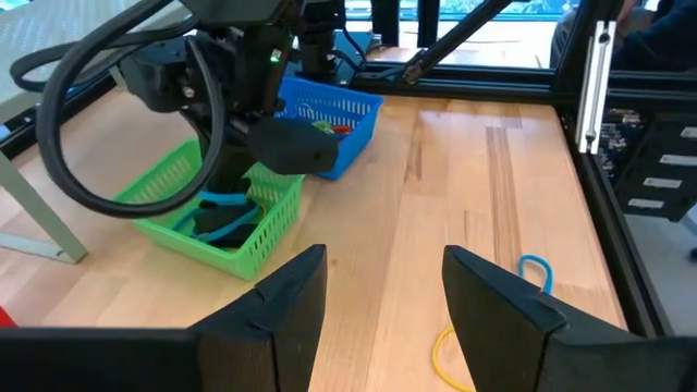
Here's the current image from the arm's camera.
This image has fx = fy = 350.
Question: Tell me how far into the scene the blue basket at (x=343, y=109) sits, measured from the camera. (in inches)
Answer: 17.8 in

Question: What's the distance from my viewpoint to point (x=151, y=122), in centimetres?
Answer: 52.3 cm

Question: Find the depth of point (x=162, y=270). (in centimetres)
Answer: 33.1 cm

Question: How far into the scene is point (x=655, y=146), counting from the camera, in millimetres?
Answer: 479 mm

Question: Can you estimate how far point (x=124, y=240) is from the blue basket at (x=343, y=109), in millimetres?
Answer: 288 mm

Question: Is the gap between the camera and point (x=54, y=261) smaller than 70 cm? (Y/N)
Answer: Y

